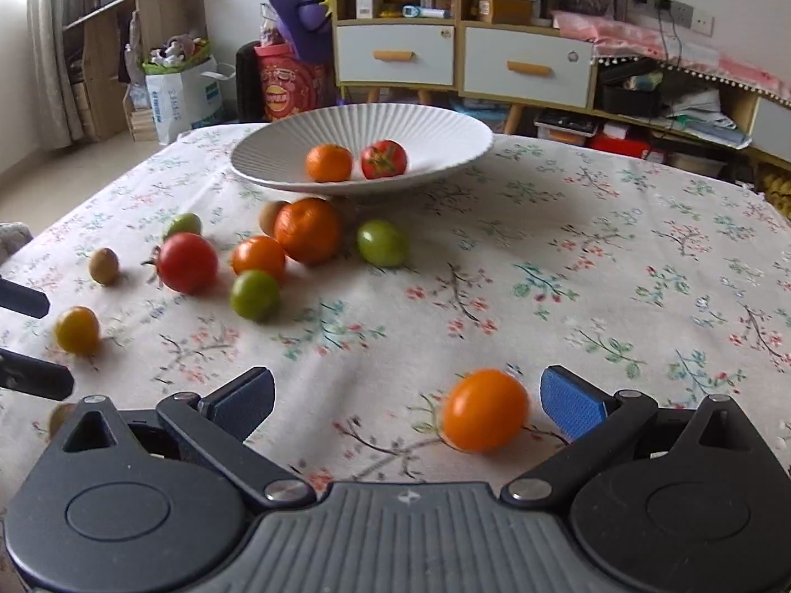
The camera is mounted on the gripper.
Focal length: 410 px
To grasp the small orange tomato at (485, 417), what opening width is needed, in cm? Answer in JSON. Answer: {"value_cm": 3.5}
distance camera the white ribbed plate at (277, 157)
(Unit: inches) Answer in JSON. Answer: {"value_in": 12.7}
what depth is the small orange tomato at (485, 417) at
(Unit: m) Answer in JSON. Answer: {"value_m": 0.142}
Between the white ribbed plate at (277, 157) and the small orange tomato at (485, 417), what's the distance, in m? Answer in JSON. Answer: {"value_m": 0.270}
